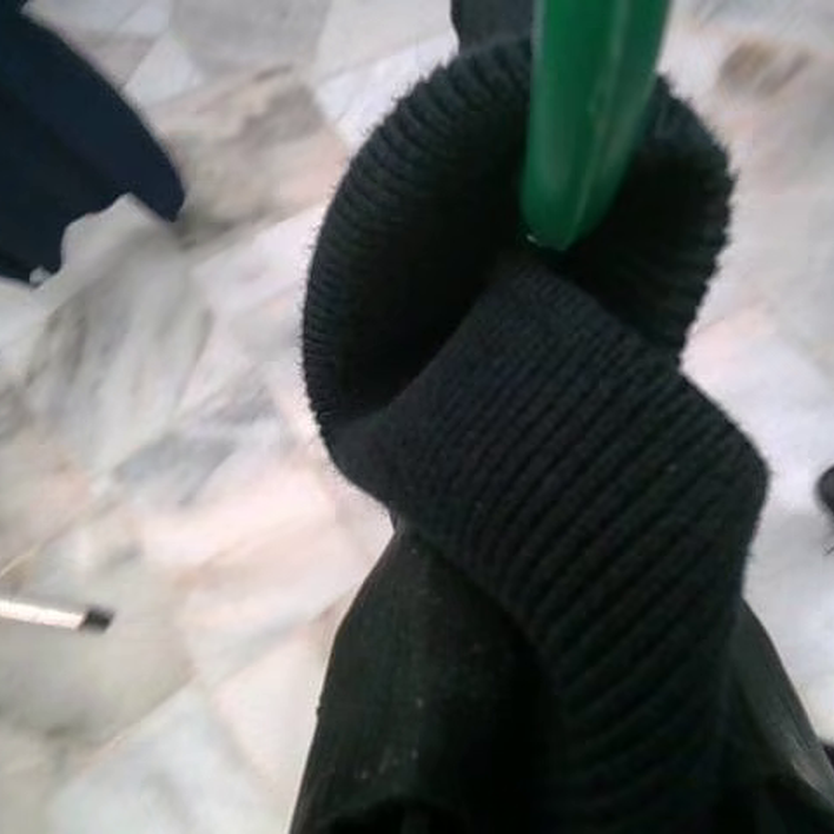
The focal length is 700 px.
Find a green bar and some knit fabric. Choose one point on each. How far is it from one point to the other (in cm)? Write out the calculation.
Green bar: pixel (596, 47), depth ≈ 5.9 cm
Knit fabric: pixel (499, 391), depth ≈ 5.9 cm
Gap across the image ≈ 3.1 cm
Depth gap = 5.9 − 5.9 = 0.0 cm
Straight-line distance = √(gap across the image² + depth gap²) = √(3.1² + 0.0²) = 3.1 cm
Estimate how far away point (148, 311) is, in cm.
97.1
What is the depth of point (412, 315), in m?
0.069
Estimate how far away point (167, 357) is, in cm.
94.5
